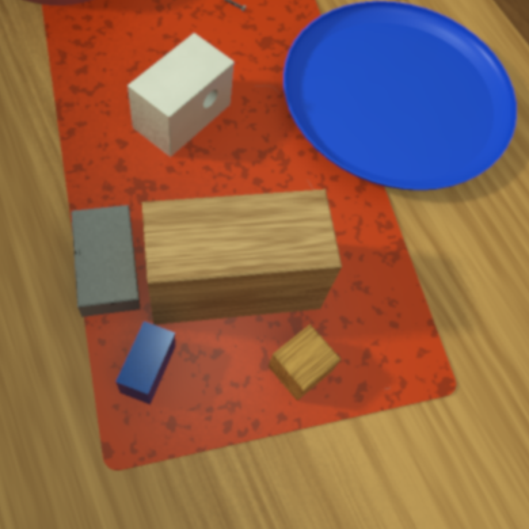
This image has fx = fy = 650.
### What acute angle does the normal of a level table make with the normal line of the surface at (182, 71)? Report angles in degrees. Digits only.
0

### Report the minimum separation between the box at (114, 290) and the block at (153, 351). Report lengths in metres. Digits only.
0.018

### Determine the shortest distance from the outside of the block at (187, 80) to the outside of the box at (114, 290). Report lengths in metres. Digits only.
0.057

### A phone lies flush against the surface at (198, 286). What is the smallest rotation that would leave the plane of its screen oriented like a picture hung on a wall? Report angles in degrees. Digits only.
0

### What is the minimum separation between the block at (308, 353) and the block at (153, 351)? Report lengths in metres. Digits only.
0.059

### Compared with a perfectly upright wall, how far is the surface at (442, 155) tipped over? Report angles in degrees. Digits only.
90

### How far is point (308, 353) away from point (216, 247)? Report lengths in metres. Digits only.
0.084

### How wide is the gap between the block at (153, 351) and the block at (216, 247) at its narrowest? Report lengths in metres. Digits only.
0.008

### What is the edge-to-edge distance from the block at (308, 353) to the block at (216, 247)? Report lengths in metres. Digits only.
0.018

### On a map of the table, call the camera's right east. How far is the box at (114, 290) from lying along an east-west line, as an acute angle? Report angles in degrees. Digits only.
80

